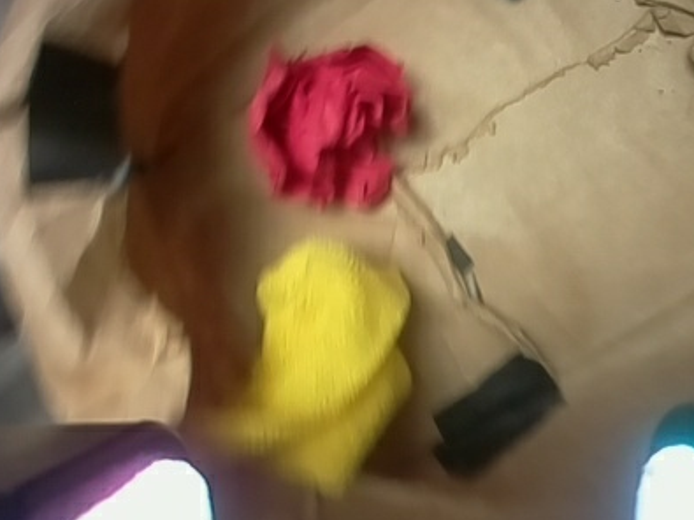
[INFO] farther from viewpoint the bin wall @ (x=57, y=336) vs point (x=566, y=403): Point (x=566, y=403)
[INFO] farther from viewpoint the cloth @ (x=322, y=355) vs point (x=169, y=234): Point (x=169, y=234)
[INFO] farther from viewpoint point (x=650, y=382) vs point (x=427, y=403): Point (x=427, y=403)
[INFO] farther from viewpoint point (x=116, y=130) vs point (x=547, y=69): Point (x=547, y=69)
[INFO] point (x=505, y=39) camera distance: 20.4 centimetres
